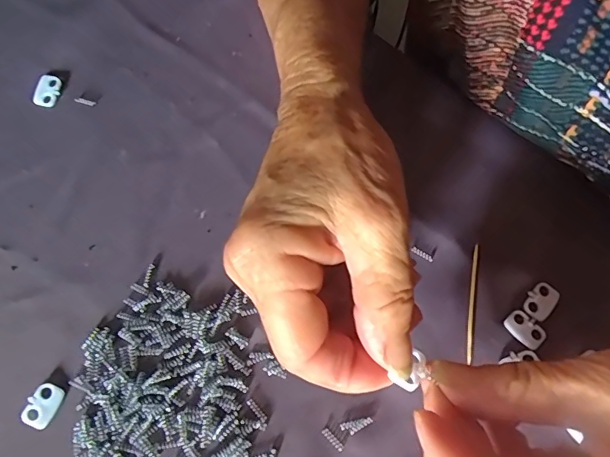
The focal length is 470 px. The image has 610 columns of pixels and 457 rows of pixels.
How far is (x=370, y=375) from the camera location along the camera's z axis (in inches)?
6.63

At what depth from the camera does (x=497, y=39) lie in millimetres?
230

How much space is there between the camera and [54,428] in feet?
0.692

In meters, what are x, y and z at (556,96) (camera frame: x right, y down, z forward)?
(0.116, -0.061, 0.217)

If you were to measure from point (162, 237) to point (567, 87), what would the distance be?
8.10 inches

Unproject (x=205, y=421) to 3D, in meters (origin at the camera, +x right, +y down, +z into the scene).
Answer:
(-0.045, 0.087, 0.211)

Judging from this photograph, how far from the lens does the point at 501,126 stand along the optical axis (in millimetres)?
265

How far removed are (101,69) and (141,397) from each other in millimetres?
186

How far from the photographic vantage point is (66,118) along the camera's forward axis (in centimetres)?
26.4

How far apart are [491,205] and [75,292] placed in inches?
8.55

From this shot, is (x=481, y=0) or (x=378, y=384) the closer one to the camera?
(x=378, y=384)

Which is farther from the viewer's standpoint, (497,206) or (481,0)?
(497,206)

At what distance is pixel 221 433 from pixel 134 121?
0.568 ft

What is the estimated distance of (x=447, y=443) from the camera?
5.83 inches

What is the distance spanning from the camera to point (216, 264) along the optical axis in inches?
9.37

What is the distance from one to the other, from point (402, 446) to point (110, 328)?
14.6 cm

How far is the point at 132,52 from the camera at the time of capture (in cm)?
27.9

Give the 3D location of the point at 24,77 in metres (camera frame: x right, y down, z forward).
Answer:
(-0.161, -0.087, 0.269)

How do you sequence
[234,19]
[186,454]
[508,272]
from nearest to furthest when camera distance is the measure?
[186,454], [508,272], [234,19]

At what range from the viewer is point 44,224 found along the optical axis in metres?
0.244

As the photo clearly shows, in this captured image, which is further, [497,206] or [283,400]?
[497,206]

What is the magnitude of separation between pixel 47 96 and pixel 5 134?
0.031 metres

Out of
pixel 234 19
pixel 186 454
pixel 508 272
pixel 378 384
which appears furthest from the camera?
pixel 234 19
